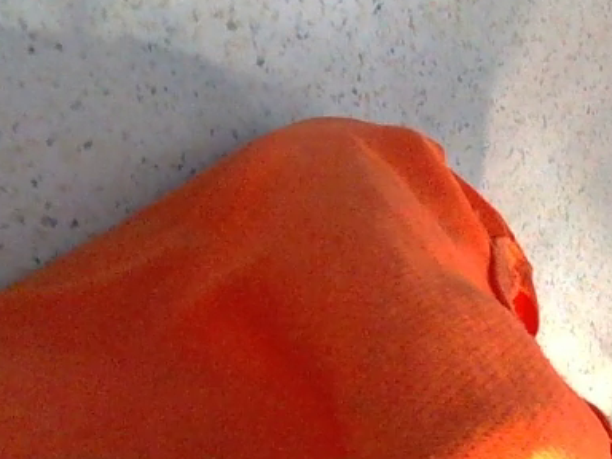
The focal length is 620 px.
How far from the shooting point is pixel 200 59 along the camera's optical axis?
236mm

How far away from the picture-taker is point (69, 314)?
7.38 inches

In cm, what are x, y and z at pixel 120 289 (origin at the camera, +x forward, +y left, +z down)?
(19.1, 5.5, 1.8)

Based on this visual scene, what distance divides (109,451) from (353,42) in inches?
7.80

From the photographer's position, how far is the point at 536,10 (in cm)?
37.4

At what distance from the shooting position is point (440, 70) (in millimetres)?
320

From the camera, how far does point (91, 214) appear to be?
0.213m

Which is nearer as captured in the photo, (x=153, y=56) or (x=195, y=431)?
(x=195, y=431)

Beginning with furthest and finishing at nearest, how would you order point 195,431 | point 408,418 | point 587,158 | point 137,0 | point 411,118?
point 587,158
point 411,118
point 137,0
point 195,431
point 408,418

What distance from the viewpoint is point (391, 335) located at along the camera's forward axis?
103mm

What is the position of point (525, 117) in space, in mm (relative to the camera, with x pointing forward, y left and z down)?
(369, -132, -68)

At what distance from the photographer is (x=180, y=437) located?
0.550 feet

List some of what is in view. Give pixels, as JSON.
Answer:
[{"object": "shirt", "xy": [252, 367]}]

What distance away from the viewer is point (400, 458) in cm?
8.2

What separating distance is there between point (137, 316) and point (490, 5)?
26.7cm

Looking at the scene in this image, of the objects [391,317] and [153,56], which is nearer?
[391,317]

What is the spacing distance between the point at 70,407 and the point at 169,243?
5.5 cm

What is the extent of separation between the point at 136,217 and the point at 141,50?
2.28 inches
